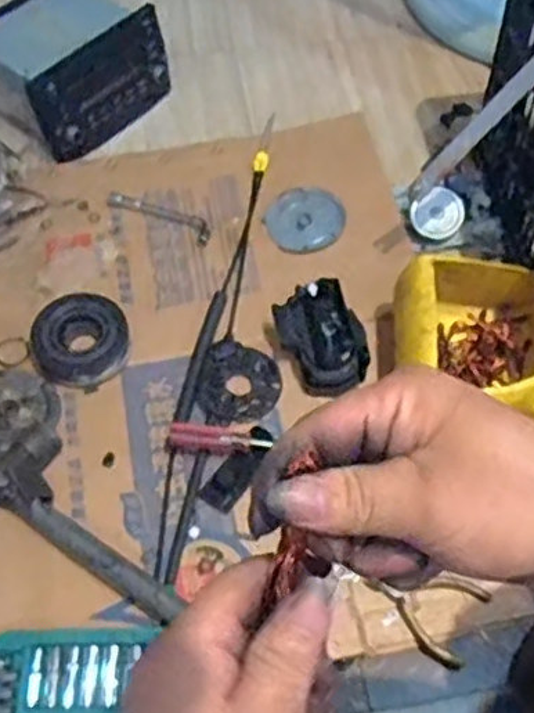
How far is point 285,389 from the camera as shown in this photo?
2.975 feet

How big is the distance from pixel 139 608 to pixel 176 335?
32.5cm

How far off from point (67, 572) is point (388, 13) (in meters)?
1.00

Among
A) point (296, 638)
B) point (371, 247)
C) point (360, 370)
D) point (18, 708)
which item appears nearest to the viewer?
point (296, 638)

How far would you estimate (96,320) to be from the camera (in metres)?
0.96

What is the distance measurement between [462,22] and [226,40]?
361 mm

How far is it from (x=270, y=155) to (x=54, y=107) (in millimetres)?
282

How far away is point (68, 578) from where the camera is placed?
0.81 meters

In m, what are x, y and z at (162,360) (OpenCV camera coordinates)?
(-0.119, 0.005, 0.953)

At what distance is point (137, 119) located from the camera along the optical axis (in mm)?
1195

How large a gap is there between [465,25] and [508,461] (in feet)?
3.80

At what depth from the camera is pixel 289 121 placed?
1212 mm

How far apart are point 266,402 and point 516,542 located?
63.9 centimetres

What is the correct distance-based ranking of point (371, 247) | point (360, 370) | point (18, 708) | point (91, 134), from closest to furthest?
point (18, 708) → point (360, 370) → point (371, 247) → point (91, 134)

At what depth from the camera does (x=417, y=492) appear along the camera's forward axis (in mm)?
275

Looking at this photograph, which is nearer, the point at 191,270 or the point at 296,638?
the point at 296,638

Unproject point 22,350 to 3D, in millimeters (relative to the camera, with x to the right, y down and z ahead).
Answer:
(-278, -5, 962)

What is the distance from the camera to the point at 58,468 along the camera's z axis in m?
0.87

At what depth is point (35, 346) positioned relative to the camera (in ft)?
3.09

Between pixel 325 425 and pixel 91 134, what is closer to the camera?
pixel 325 425

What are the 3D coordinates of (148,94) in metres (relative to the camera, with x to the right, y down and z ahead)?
(-0.164, -0.364, 1.191)

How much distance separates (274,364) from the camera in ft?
3.03
